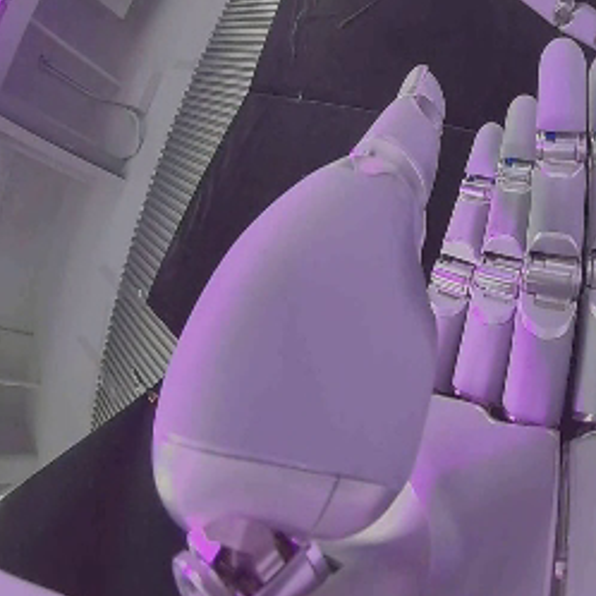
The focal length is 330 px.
[request] Ranking the spot at 410,29 and the spot at 147,151 by distance from the camera, which comes out farther?
[reply] the spot at 147,151
[request] How far away from the viewer does the spot at 144,187 sit? Give it in feet.
[reply] 5.0 ft
[request] does the spot at 444,39 sit closer to the lens than the spot at 185,10 does
Reply YES or NO.
[reply] YES
[request] Where along the depth axis is the spot at 163,195, counting from the camera? Give it in feet.
[reply] 4.6 ft
[request] What's the depth to the spot at 140,324? Give it in feet.
[reply] 4.6 ft
